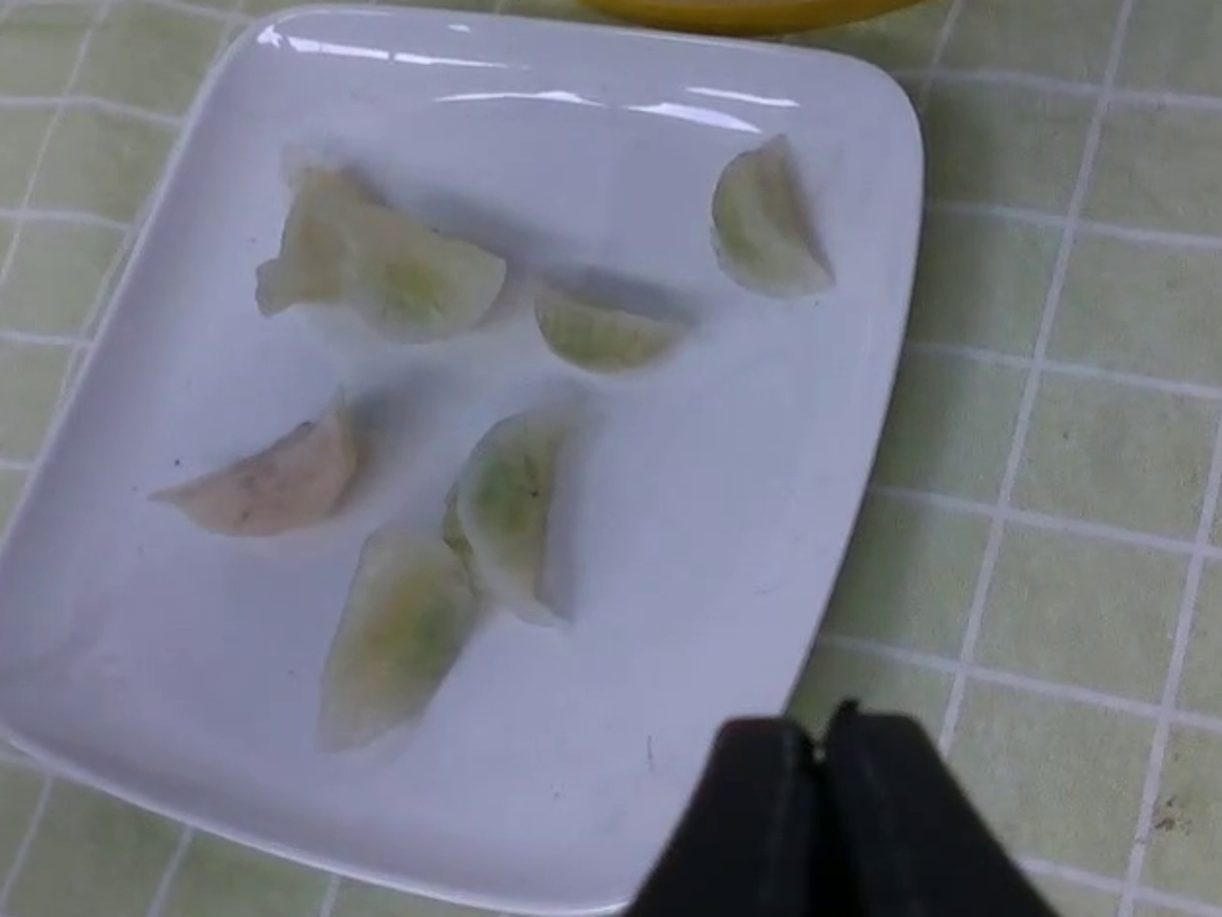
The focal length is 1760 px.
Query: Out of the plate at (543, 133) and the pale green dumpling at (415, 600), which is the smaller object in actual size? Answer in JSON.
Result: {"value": "pale green dumpling"}
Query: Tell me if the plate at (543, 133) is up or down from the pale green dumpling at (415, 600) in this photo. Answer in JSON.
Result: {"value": "up"}
